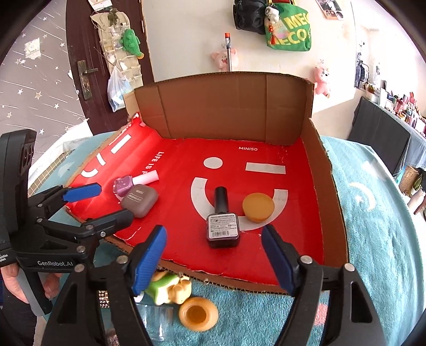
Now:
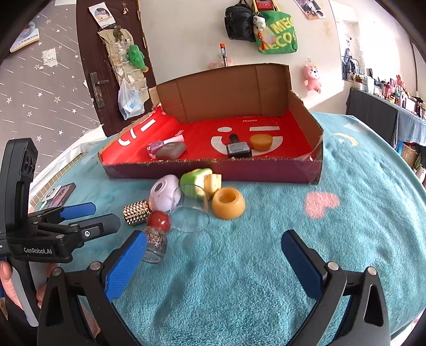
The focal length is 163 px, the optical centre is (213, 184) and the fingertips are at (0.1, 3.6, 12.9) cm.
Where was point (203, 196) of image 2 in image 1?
[166, 307]
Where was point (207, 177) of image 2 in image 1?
[171, 288]
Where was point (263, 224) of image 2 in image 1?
[233, 342]
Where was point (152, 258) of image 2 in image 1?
out of view
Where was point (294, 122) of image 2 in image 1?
[306, 163]
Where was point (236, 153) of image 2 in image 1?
[218, 240]
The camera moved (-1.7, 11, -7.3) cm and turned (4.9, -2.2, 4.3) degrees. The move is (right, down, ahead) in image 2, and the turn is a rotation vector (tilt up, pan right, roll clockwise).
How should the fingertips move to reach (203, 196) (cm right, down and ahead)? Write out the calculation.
In image 1: (166, 307)
Lens distortion: too large to triangulate
Depth ≈ 17.6 cm
Right of the camera = (x - centre x) * depth / focal length = (203 - 213) * 17.6 / 163 = -1.1 cm
Down from the camera = (y - centre y) * depth / focal length = (196 - 184) * 17.6 / 163 = 1.3 cm
Offset = (right, down, depth) - fingertips = (-1.1, 1.3, 17.6) - (0.1, 3.6, 12.9) = (-1.2, -2.3, 4.7) cm
Between the fingers? no
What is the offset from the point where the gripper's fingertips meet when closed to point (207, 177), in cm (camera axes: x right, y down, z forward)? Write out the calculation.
In image 1: (171, 288)
Lens distortion: too large to triangulate
Depth ≈ 18.2 cm
Right of the camera = (x - centre x) * depth / focal length = (207 - 213) * 18.2 / 163 = -0.7 cm
Down from the camera = (y - centre y) * depth / focal length = (177 - 184) * 18.2 / 163 = -0.8 cm
Offset = (right, down, depth) - fingertips = (-0.7, -0.8, 18.2) - (0.1, 3.6, 12.9) = (-0.8, -4.4, 5.3) cm
Between the fingers? no
